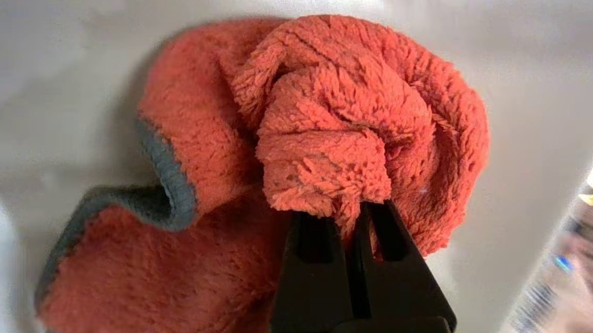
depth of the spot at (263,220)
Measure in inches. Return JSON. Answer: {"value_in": 4.5}
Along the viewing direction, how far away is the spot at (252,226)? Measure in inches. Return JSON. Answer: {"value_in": 4.5}
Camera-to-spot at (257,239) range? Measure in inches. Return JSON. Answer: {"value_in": 4.4}
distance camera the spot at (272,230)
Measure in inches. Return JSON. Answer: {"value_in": 4.4}
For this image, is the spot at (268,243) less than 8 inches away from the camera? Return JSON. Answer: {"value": true}
